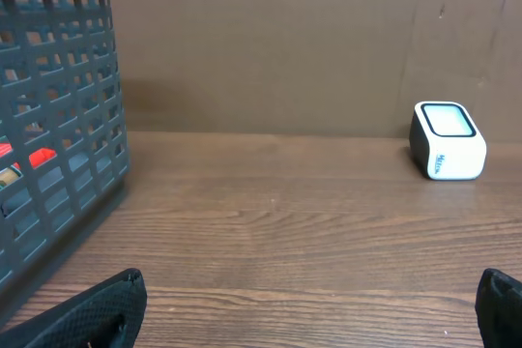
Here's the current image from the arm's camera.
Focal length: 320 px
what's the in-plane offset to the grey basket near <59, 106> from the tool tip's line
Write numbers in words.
left by twenty-two centimetres, then up by one centimetre

